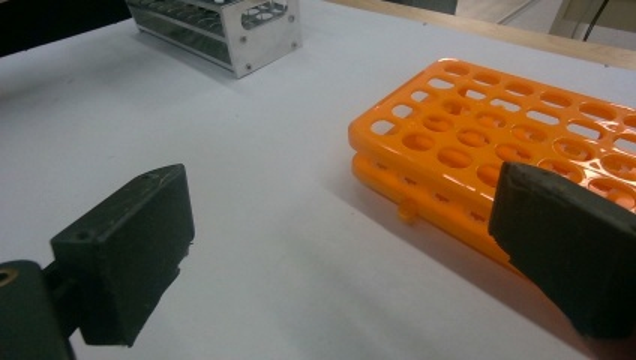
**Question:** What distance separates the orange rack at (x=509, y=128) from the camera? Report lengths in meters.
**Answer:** 0.19 m

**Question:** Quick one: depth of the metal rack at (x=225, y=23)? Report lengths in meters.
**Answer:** 0.32 m

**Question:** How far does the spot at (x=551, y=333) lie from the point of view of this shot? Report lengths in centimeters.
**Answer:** 16 cm

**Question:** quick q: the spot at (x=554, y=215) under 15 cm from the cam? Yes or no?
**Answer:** Yes

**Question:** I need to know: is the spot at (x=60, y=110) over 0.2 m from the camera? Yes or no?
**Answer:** Yes

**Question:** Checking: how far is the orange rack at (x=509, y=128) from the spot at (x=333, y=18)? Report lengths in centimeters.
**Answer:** 35 cm

